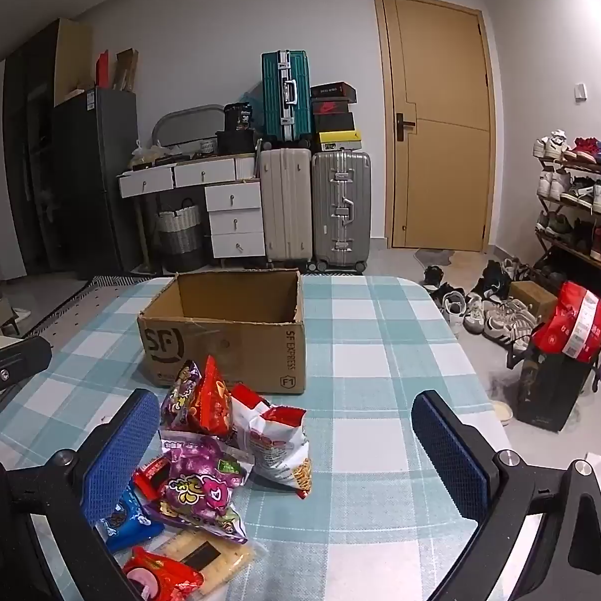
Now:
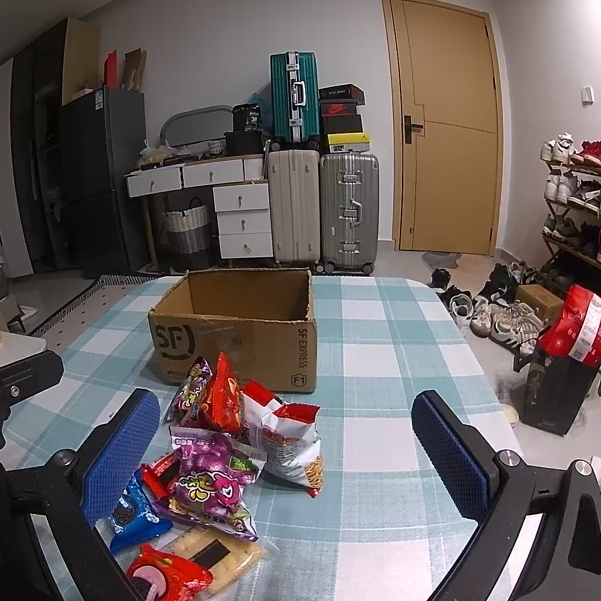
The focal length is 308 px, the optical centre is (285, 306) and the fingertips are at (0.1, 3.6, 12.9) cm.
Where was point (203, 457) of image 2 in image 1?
[192, 460]
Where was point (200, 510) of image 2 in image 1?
[190, 513]
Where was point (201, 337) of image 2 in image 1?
[190, 340]
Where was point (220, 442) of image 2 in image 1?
[209, 445]
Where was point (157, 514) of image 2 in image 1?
[149, 517]
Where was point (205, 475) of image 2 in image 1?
[194, 478]
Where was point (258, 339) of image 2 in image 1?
[246, 342]
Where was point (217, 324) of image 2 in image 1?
[205, 327]
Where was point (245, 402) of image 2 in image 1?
[234, 405]
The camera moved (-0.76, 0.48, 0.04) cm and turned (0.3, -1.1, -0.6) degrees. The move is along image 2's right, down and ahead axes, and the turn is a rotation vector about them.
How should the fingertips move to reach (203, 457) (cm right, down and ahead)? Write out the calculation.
Match in image 1: (192, 460)
Lens distortion: too large to triangulate
Depth by eye ≈ 24.6 cm
Right of the camera ≈ -7.4 cm
Down from the camera ≈ 13.5 cm
From the fingertips = (right, down, depth) − fingertips = (-7.4, 13.5, 24.6) − (0.1, 3.6, 12.9) = (-7.5, 9.9, 11.7) cm
If I closed now, would that point be between the fingertips? no
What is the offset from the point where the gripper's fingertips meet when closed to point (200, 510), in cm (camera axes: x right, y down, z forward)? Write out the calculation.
Match in image 1: (190, 513)
Lens distortion: too large to triangulate
Depth by eye ≈ 21.1 cm
Right of the camera ≈ -7.2 cm
Down from the camera ≈ 17.2 cm
From the fingertips = (right, down, depth) − fingertips = (-7.2, 17.2, 21.1) − (0.1, 3.6, 12.9) = (-7.3, 13.6, 8.2) cm
If I closed now, would that point be between the fingertips? no
